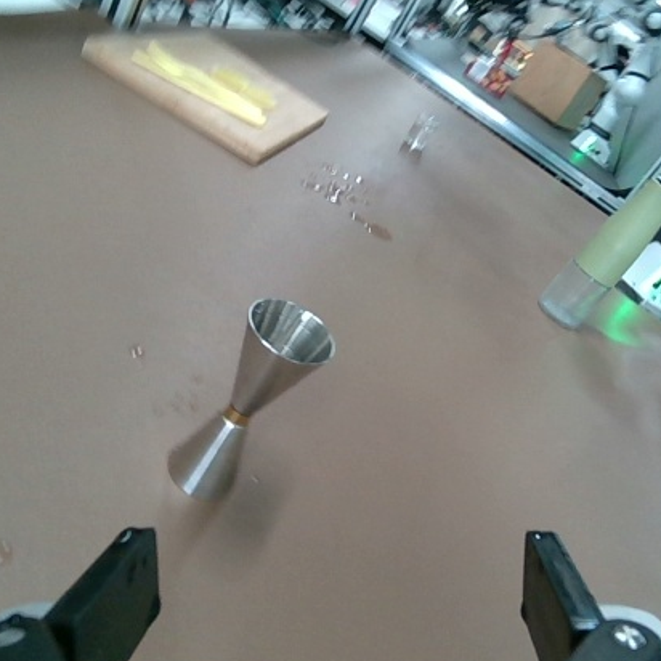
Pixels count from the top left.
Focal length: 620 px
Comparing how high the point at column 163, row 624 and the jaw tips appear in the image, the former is lower.
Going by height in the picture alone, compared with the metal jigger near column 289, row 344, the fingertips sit lower.
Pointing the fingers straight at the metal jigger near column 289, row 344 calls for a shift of 0.04 m left and 0.03 m up.
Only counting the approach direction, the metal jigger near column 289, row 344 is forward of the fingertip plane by 0.17 m.
